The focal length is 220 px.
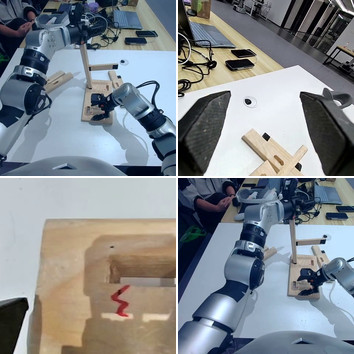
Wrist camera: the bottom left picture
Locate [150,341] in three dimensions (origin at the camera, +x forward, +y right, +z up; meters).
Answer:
(0.090, 0.026, -0.032)

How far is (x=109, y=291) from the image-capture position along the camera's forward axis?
3.88 inches

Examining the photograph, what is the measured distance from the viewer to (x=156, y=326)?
0.300ft

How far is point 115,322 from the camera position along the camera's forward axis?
0.094m

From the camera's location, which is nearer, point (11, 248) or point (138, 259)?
point (138, 259)

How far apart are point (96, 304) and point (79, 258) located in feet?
0.074

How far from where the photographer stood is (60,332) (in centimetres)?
9.8

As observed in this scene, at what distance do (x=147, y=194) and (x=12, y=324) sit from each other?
103mm

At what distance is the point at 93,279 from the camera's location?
0.332ft

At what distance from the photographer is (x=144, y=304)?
0.311 feet

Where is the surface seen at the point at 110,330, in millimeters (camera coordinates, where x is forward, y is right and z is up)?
(94, 10, -28)

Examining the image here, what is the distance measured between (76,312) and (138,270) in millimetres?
38

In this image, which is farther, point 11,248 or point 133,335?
point 11,248

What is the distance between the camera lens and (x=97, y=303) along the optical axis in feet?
0.322

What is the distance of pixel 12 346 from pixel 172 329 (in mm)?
66

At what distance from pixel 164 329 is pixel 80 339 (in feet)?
0.120

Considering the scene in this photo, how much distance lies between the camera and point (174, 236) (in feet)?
0.329

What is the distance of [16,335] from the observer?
93mm

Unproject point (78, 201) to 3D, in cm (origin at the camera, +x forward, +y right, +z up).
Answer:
(14.1, -0.5, 3.9)

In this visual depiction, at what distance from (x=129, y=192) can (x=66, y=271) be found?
0.067 metres
